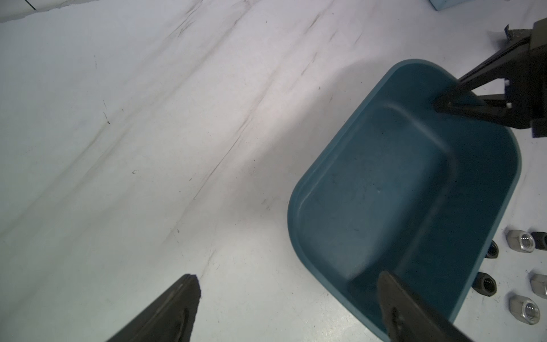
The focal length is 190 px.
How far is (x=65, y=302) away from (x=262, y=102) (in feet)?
0.886

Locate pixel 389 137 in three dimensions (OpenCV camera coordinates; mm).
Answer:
(141, -43, 254)

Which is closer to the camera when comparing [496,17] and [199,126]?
[199,126]

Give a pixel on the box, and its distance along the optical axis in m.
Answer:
(408, 192), 0.243 m

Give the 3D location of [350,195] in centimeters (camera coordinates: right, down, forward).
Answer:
(8.2, 2.6, 23.2)

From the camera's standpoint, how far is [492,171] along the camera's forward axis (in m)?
0.207

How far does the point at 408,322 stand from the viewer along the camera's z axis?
0.232ft

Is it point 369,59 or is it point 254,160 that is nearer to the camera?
point 254,160

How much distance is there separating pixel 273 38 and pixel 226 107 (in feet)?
0.398

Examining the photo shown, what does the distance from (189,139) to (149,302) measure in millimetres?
159

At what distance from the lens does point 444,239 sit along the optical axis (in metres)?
0.206

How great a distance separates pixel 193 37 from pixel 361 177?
27.9 centimetres

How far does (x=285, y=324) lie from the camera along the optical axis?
194mm

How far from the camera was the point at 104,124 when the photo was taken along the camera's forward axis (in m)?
0.215

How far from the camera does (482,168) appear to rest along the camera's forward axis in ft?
0.716

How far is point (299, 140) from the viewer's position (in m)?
0.240

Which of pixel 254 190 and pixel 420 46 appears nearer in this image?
pixel 254 190

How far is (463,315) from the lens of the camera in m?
0.220
